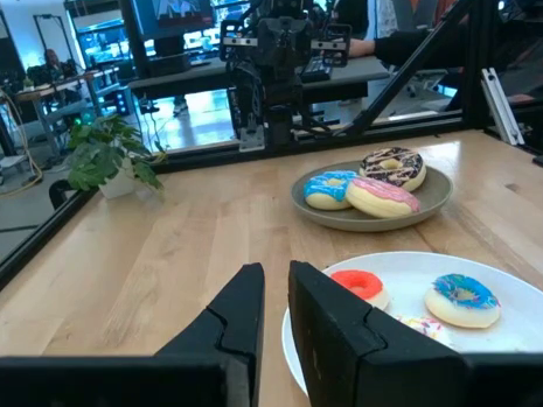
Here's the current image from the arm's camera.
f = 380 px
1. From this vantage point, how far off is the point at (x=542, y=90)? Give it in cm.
75.8 centimeters
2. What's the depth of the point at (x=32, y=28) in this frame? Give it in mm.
3716 millimeters
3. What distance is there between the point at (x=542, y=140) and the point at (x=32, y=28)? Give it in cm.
456.2 centimeters
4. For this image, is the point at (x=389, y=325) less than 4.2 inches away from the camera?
yes
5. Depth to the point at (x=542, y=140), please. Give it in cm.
73.8 centimeters
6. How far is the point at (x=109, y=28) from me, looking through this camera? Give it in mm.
3918 millimeters
